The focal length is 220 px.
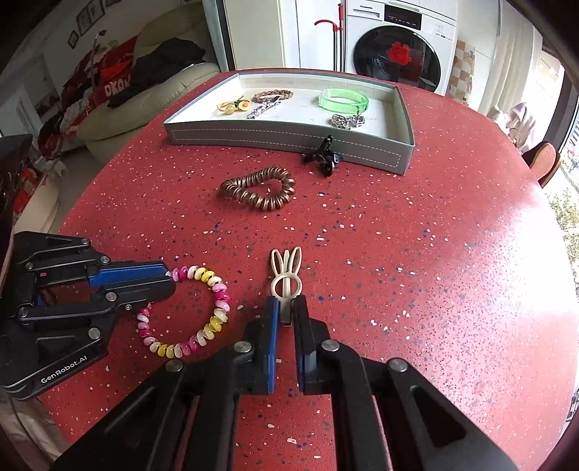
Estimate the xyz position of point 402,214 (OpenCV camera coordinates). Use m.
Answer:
(0.098, -0.028, 0.165)

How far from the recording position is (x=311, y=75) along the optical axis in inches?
11.47

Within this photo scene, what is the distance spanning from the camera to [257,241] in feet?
0.530

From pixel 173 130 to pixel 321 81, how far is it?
251 mm

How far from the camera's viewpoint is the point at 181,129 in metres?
0.224

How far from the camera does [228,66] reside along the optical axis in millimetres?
834

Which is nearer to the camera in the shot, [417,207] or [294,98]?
[417,207]

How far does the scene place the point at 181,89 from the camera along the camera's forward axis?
0.687m

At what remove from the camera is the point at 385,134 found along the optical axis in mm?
222

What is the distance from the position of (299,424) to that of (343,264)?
0.348 feet

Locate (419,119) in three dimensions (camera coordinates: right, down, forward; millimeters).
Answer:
(213, -200, 257)

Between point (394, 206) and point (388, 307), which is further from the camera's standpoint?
point (394, 206)

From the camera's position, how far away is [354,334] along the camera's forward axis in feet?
0.401

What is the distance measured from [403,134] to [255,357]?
9.81 inches

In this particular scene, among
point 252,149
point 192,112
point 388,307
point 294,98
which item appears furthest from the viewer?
point 294,98

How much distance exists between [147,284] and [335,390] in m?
0.123

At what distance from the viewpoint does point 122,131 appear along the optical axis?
844 mm

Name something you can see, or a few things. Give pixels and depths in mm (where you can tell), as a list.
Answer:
- shallow grey tray (290, 136): 196 mm
- cream rabbit-eared hair clip (285, 269): 144 mm
- bronze spiral hair tie (258, 188)
